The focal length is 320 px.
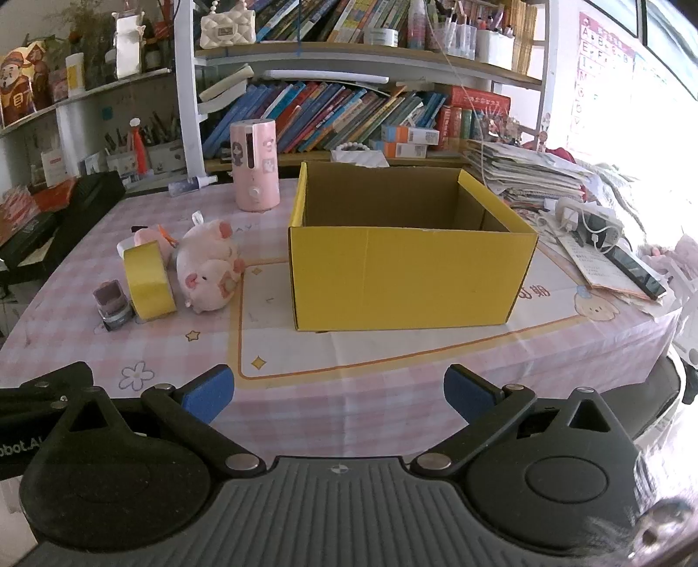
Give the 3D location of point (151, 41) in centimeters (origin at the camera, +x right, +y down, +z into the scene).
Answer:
(-46.9, -63.0, 54.2)

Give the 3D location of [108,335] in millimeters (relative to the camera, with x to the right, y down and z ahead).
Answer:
(-269, 54, 315)

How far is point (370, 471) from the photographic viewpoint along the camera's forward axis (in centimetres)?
5.4

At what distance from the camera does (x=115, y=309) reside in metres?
0.315

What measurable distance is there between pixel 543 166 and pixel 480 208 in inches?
14.95

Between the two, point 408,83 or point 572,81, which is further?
point 572,81

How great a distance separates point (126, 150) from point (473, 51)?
1.000m

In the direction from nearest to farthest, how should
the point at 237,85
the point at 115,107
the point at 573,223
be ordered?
the point at 573,223, the point at 237,85, the point at 115,107

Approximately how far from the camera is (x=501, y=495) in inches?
1.69

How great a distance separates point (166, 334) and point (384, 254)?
0.245 m

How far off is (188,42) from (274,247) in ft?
1.746

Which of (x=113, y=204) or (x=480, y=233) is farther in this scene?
(x=113, y=204)

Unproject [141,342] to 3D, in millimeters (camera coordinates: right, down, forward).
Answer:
(-215, 58, 312)

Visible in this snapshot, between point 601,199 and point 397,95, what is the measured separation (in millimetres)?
607

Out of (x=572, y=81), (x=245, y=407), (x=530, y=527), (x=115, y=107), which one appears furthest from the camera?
(x=572, y=81)

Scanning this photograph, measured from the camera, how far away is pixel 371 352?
317mm

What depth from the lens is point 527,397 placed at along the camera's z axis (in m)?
0.077

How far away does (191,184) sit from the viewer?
26.36 inches

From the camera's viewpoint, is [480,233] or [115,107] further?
[115,107]

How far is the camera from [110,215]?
603 mm

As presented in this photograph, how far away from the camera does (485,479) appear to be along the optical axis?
0.158 ft

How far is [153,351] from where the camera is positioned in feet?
0.995

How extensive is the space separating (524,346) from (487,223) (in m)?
0.159
